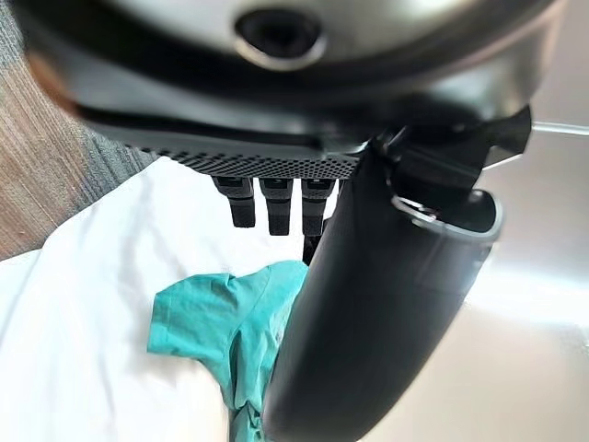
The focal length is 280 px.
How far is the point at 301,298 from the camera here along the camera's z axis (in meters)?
0.08

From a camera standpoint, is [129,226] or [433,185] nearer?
[433,185]

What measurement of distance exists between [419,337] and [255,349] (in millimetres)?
323

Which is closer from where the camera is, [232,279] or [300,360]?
[300,360]

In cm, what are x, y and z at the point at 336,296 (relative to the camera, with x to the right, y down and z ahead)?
(0.7, 1.5, 6.5)

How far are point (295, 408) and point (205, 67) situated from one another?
0.09m

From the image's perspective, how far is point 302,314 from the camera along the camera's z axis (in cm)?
7.5

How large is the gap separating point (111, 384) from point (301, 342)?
29.4 centimetres

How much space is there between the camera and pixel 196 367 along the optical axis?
30.9cm

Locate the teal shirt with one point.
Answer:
(213, 318)

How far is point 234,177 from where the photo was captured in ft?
0.32

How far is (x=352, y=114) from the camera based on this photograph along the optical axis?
2.09 inches

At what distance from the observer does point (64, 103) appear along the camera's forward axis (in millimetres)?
52

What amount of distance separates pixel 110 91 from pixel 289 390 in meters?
0.08

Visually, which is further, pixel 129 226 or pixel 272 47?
pixel 129 226

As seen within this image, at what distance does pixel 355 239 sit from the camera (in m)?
0.06

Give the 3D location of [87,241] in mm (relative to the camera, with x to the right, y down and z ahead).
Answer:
(-285, 13, 361)

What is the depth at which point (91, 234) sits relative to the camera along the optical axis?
1.211 feet
